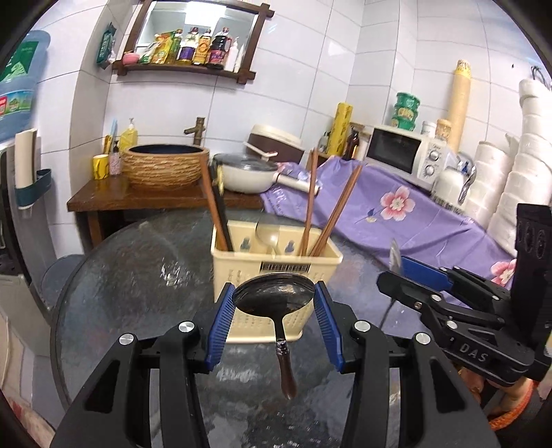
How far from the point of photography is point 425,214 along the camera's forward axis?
2.262 feet

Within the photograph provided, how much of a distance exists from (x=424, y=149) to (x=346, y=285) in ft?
2.555

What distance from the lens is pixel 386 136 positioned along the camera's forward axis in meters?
0.930

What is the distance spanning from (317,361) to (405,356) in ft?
0.822

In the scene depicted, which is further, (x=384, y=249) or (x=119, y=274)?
(x=384, y=249)

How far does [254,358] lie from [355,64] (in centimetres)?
173.6

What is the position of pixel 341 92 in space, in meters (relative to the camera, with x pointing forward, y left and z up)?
(1.208, -0.462, 0.982)

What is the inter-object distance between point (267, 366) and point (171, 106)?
3.817ft

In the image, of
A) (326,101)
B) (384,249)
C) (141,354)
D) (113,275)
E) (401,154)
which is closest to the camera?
(141,354)

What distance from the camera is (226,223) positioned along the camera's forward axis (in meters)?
0.239

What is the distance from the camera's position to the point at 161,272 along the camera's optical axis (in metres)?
0.363

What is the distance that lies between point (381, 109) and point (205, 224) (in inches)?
46.91

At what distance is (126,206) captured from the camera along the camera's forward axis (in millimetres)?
604

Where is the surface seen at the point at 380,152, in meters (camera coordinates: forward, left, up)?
(0.983, -0.562, 0.428)

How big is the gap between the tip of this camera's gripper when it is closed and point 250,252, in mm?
151

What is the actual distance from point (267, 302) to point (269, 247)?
14.2 centimetres

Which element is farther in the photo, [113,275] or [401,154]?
[401,154]

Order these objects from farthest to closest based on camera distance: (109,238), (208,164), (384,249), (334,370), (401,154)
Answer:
(401,154)
(384,249)
(109,238)
(334,370)
(208,164)

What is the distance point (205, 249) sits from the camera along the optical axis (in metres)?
0.469

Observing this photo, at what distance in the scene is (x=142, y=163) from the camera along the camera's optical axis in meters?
0.606

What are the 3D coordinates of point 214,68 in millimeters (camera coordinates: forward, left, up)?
(768, 298, 798)

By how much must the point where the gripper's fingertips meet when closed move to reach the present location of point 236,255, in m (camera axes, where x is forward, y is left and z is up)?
(0.068, 0.037, 0.013)

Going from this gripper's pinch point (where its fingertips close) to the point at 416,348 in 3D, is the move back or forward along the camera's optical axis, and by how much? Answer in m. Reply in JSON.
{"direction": "back", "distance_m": 0.071}

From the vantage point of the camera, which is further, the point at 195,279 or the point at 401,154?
the point at 401,154

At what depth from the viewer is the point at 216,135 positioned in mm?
1054

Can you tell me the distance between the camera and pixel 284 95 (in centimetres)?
108.7

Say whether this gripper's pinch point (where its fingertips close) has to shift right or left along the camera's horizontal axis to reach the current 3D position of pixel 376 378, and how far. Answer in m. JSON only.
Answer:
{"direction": "right", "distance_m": 0.032}
